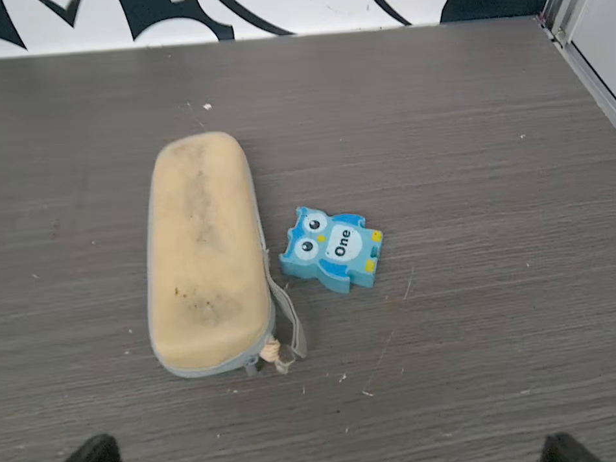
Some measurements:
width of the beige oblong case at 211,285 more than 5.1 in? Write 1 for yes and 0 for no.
0
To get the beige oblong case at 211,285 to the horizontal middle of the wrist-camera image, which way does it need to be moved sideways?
right
